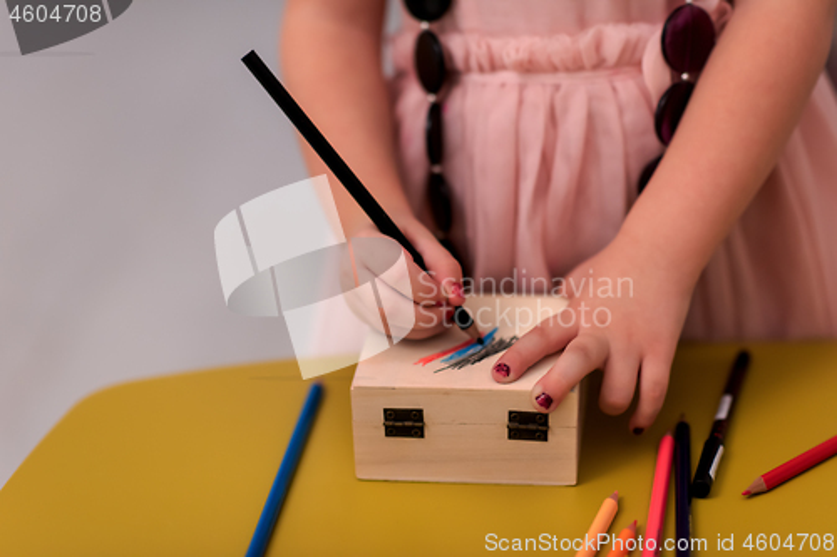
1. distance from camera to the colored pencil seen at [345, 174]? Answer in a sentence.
From the lens, the colored pencil seen at [345, 174] is about 0.480 meters away.
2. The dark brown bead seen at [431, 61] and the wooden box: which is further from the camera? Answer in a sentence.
Comparing the dark brown bead seen at [431, 61] with the wooden box, the object at greater depth is the dark brown bead.
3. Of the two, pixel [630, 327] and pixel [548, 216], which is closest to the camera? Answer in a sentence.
The nearer to the camera, of pixel [630, 327] and pixel [548, 216], is pixel [630, 327].
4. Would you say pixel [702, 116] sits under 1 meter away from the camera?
yes
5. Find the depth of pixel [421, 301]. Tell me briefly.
In camera coordinates, pixel [421, 301] has a depth of 0.519 meters.
